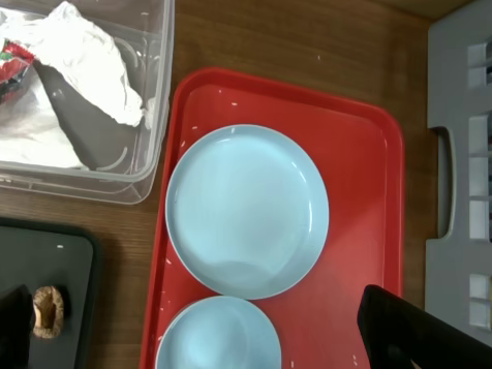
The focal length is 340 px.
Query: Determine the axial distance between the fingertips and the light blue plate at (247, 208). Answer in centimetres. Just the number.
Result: 25.3
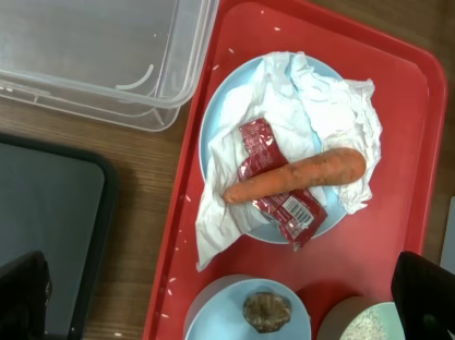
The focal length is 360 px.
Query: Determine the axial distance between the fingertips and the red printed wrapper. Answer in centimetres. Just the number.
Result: 21.1
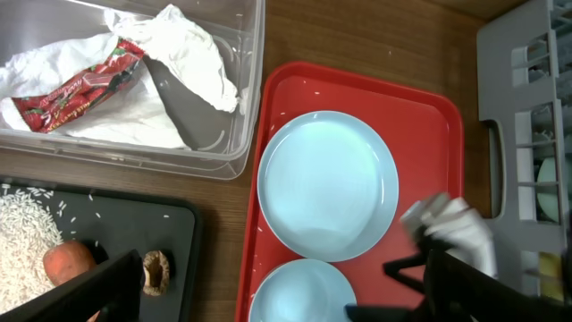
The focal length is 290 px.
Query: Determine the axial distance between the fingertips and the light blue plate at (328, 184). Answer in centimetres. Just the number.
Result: 25.2
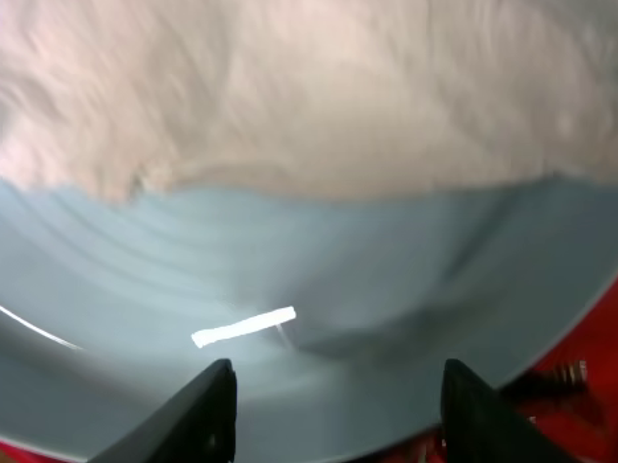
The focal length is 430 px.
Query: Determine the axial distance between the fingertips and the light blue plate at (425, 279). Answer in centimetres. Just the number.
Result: 2.2
